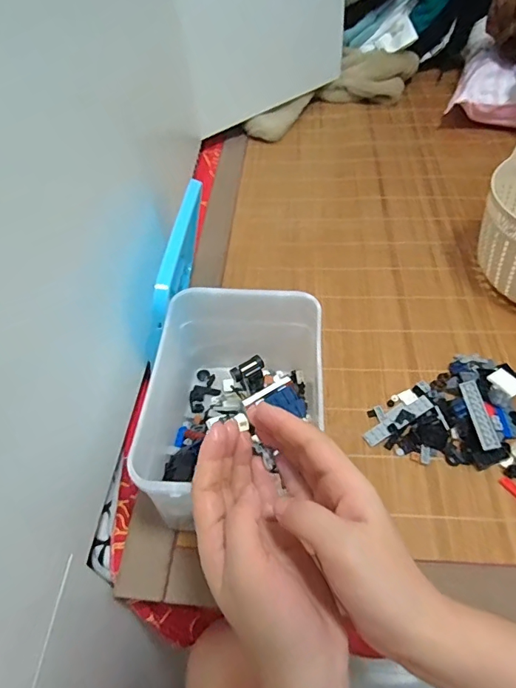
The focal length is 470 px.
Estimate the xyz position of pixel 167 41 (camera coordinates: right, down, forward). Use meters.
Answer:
(-0.148, -0.494, 0.775)

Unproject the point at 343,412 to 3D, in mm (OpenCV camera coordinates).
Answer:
(93, 75, 517)

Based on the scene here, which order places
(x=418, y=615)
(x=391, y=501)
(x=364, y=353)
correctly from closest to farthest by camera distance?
(x=418, y=615)
(x=391, y=501)
(x=364, y=353)

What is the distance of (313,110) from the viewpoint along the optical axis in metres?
1.007

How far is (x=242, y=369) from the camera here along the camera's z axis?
44.0 cm

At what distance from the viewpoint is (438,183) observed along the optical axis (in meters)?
0.799

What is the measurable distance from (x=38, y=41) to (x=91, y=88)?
0.085 m

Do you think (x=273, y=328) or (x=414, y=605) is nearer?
(x=414, y=605)

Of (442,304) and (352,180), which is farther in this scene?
(352,180)

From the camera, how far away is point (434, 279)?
651 mm

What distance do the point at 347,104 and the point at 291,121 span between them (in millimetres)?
149

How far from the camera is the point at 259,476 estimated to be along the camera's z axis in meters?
0.328

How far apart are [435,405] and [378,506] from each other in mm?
262

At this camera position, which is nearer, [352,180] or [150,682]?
[150,682]

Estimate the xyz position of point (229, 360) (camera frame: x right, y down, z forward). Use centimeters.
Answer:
(-3.3, 2.0, 55.7)

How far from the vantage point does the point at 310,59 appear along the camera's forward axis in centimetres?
94.8

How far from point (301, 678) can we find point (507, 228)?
0.497 meters

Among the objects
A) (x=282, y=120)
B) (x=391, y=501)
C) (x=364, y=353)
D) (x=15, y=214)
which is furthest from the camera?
(x=282, y=120)

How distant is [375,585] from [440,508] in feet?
0.766

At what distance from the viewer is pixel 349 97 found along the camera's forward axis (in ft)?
3.284

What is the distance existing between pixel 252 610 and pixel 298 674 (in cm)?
4.3

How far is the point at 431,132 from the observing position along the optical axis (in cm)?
89.8

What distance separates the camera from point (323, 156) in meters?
0.870
